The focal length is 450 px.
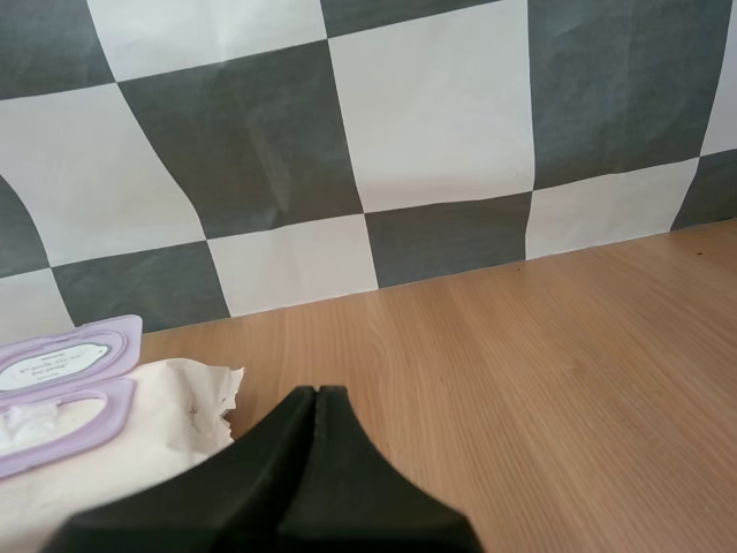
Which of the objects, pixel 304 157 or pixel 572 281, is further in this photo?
pixel 572 281

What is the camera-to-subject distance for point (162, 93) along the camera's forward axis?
33.2cm

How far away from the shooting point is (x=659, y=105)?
1.254ft

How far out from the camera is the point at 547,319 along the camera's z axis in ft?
1.235

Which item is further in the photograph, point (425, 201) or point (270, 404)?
point (425, 201)

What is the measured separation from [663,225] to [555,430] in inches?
12.02

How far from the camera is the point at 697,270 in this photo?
0.401 m

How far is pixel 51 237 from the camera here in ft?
1.386

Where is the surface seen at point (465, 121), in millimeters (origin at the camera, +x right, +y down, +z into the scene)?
(80, -135, 376)

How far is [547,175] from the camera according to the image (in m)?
0.408

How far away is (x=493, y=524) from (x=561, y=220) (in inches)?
12.12

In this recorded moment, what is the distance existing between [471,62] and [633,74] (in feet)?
0.459

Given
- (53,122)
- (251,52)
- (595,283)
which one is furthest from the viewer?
(595,283)

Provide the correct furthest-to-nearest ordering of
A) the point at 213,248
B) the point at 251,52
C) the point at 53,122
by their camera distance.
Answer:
the point at 213,248 → the point at 53,122 → the point at 251,52

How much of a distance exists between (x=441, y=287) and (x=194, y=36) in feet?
0.982

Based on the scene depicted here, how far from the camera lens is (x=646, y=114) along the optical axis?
1.264 feet

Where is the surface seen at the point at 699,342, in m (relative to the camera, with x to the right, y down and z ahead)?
(0.240, 0.045, 0.323)

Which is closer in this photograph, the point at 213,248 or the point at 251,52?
the point at 251,52

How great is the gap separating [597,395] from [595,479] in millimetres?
67

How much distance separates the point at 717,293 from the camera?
1.205 feet

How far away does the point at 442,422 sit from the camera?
0.981 feet

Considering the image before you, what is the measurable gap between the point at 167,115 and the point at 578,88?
0.335 meters

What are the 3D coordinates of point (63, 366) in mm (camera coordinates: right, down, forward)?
(-206, 57, 296)
